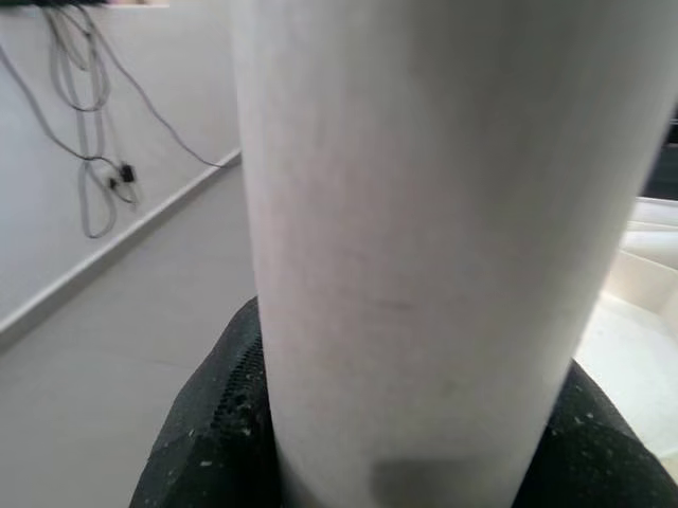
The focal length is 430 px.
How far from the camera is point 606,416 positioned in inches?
2.52

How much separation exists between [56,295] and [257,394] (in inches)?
52.09

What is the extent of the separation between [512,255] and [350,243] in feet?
0.06

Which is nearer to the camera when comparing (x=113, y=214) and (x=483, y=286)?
(x=483, y=286)

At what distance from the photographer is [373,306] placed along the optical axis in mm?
54

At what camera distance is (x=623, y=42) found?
0.05 metres

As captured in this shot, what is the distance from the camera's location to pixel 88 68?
1.17 meters

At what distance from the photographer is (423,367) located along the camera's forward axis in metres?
0.06

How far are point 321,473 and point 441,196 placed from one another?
1.63 inches

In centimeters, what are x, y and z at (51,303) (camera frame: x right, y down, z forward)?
(-77.3, 13.4, 112.5)

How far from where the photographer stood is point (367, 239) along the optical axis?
5.3 centimetres

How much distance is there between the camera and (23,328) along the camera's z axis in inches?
41.58

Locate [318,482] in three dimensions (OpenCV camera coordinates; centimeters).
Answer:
(-0.3, 3.2, 6.0)

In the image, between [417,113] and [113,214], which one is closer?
[417,113]

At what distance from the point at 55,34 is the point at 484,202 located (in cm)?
136.3

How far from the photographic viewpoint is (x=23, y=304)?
106.3 centimetres

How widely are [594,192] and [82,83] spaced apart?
141.0 cm

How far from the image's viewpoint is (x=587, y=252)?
0.05 metres

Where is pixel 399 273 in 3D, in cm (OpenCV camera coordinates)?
(0.7, 0.3, 5.3)

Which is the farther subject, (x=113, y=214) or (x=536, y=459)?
(x=113, y=214)
